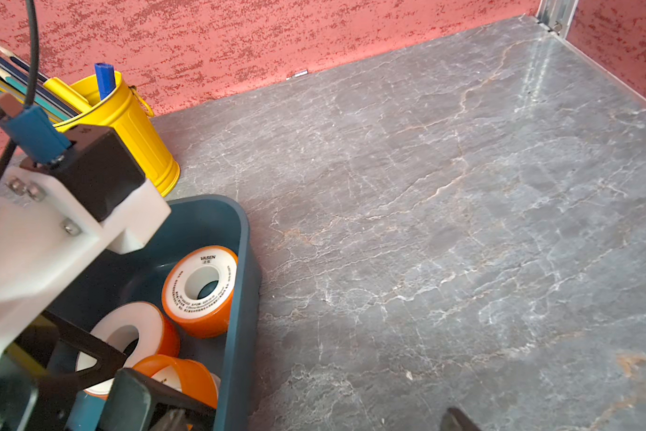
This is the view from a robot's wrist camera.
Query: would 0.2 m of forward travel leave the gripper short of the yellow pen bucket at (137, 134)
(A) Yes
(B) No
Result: (A) Yes
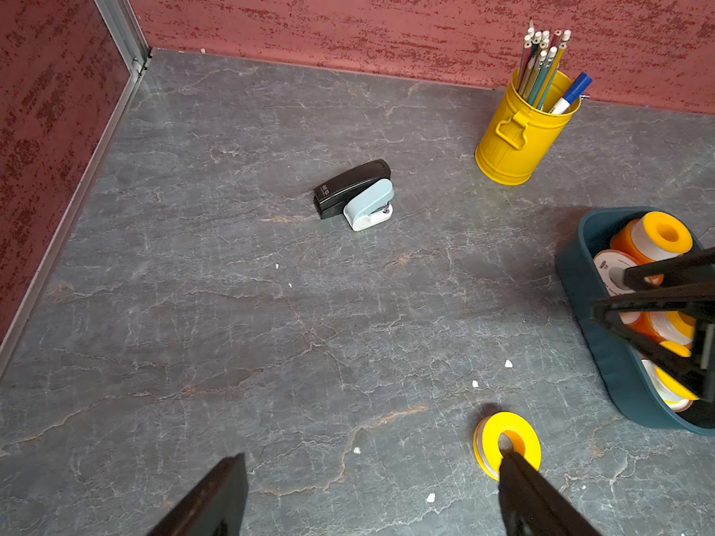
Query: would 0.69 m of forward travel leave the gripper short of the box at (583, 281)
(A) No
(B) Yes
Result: (A) No
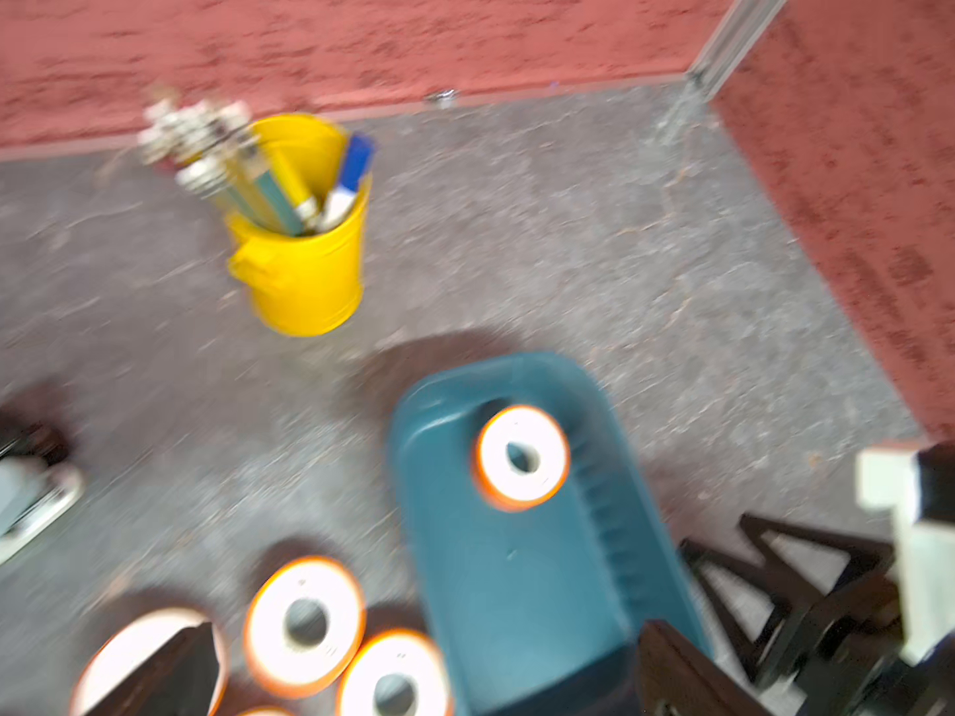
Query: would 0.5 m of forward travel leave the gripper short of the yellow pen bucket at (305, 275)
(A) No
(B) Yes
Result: (A) No
